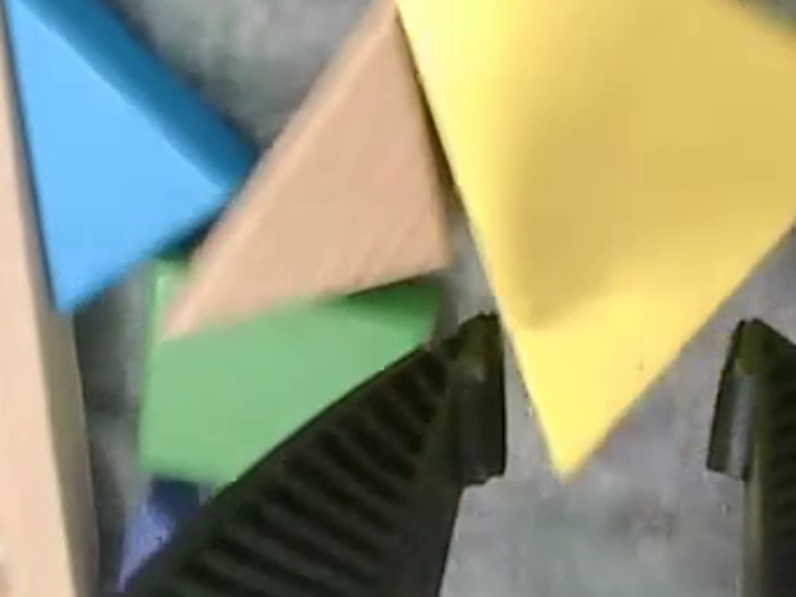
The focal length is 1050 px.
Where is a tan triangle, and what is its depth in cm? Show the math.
Location: (341, 214)
Edge pixels: (265, 155), (429, 271)
Apparent span = √((429 − 265)² + (271 − 155)²) = 201 px
True span ≈ 2.3 cm
Depth = focal length × true span / apparent span = 1050 × 2.3 / 201 = 12.0 cm
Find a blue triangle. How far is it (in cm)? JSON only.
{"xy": [135, 160], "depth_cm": 12.0}
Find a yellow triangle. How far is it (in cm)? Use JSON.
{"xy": [639, 128], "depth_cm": 11.2}
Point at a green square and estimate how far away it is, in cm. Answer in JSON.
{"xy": [237, 387], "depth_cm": 13.6}
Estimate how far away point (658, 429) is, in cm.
14.6
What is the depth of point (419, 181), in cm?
12.0
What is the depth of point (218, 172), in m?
0.12
